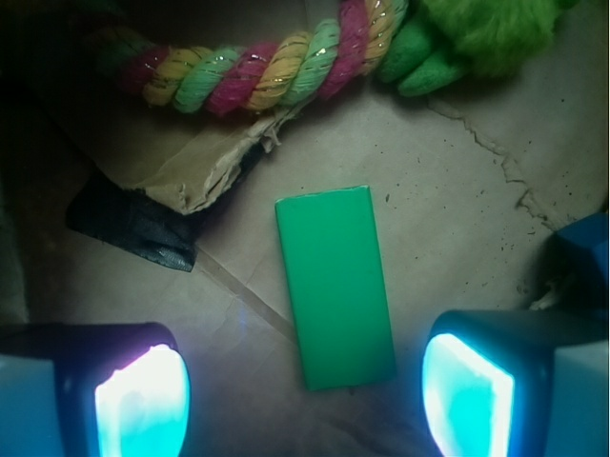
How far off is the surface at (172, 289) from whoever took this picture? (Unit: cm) The depth is 14.4 centimeters.
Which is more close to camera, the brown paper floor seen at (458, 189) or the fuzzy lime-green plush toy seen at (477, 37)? The closer one is the fuzzy lime-green plush toy.
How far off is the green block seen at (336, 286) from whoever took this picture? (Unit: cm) That's 12.9 centimeters.
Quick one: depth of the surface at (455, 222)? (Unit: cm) 14.2 centimeters, roughly.
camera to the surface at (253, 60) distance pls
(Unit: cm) Maybe 10.8 centimeters.
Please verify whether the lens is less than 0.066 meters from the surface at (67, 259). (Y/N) N
